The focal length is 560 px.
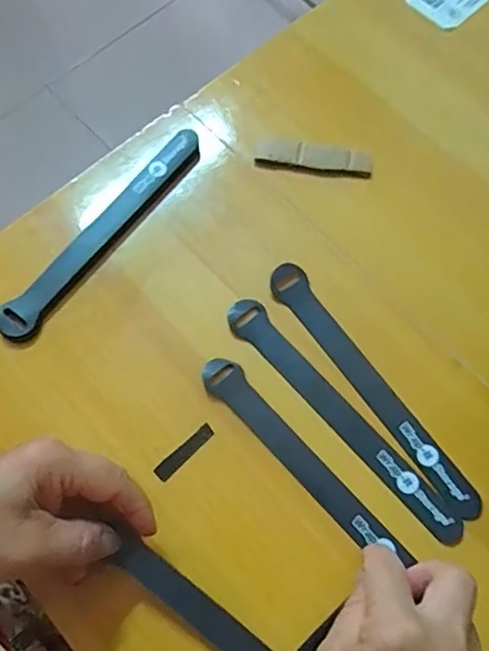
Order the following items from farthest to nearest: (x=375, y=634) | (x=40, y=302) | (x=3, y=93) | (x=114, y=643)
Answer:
(x=3, y=93) > (x=40, y=302) > (x=114, y=643) > (x=375, y=634)

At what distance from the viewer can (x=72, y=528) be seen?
272 mm

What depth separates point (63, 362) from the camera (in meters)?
0.370

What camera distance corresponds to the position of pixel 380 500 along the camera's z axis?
33.7cm

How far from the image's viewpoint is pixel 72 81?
1.150 metres

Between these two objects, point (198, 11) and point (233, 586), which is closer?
point (233, 586)

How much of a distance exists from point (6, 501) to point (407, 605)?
0.194 m

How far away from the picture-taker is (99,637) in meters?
0.307

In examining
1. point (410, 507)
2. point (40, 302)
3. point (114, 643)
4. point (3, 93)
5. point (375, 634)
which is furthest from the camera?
point (3, 93)

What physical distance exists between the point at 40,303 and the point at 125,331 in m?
0.061

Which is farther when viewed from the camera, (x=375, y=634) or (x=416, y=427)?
(x=416, y=427)

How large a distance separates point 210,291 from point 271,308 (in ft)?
0.141

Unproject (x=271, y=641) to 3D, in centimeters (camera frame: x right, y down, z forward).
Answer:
(1.5, 17.9, 30.5)

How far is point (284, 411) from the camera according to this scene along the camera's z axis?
0.357 meters

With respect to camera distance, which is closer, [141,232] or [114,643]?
[114,643]

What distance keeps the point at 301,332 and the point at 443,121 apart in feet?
0.791

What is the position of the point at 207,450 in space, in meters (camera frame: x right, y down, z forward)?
(-0.023, 0.079, 0.348)

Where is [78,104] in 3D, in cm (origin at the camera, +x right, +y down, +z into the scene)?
(-34.4, -45.4, 117.2)

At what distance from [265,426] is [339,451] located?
0.159 ft

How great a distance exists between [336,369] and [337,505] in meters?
0.088

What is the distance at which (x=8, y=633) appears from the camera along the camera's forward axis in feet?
0.936

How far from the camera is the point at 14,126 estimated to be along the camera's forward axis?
115.9 centimetres

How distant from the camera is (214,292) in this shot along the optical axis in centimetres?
38.4
